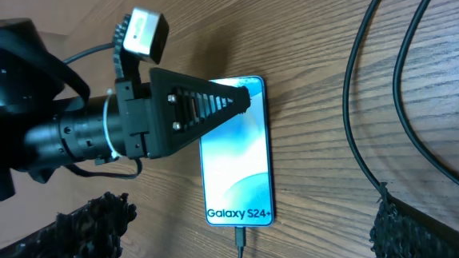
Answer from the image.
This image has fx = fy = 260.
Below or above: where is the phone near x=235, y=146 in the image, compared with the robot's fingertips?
Above.
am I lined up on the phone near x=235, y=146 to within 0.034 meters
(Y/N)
N.
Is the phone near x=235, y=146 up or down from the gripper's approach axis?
Down.
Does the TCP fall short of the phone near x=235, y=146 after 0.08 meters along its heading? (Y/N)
Y.
